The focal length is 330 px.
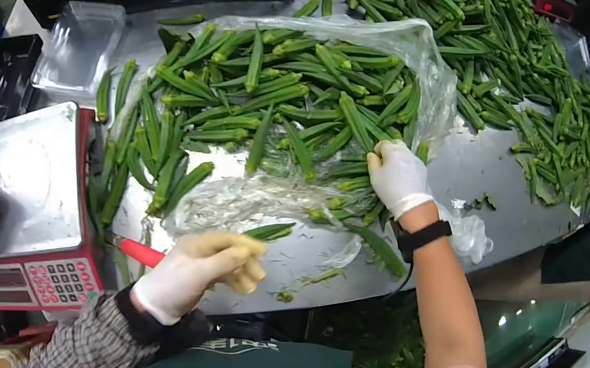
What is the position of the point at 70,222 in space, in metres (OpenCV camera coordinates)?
(-0.290, 0.057, 0.350)

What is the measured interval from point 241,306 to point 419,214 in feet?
0.937

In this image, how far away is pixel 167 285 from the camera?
265 millimetres

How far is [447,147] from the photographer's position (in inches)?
22.94

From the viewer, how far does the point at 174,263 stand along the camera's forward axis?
27.3 cm

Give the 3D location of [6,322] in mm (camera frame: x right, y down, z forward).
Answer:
(-1276, 686, 938)

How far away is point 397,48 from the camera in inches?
22.30

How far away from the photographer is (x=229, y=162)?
1.693 ft

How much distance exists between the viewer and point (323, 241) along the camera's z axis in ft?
1.677

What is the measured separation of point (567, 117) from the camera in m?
0.657

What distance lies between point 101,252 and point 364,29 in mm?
577

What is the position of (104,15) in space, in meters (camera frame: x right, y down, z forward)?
(-0.382, -0.338, 0.511)

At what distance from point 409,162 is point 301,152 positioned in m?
0.168

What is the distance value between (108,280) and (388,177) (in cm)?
44.4

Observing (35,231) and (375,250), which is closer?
(35,231)

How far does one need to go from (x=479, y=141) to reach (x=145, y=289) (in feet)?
2.135

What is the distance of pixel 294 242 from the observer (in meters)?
0.501

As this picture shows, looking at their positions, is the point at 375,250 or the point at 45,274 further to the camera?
the point at 375,250

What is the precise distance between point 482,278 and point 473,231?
1212 mm

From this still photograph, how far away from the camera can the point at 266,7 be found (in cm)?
62.0
